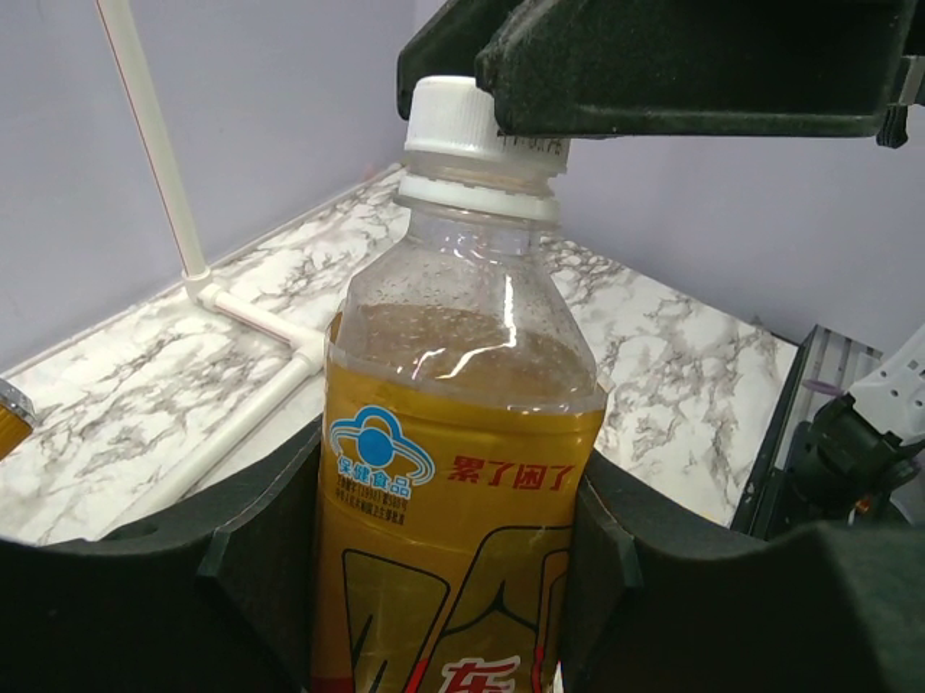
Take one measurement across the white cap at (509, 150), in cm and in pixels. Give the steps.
Physical size ≈ 2.8 cm
Edge pixels: (408, 133), (565, 160)
Size in pixels = √((565 - 408)² + (160 - 133)²) = 159 px
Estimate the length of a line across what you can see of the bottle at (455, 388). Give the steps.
Physical size ≈ 5.0 cm
Edge pixels: (327, 381), (604, 397)
Size in pixels = √((604 - 327)² + (397 - 381)²) = 277 px
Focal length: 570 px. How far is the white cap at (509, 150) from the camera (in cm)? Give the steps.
Depth = focal length × physical size / size in pixels = 570 × 2.8 / 159 = 10.0 cm
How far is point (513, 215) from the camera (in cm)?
9.9
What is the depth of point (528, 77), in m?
0.09
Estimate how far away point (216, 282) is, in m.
0.75
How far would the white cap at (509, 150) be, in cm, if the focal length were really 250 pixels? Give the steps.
Depth = focal length × physical size / size in pixels = 250 × 2.8 / 159 = 4.4 cm
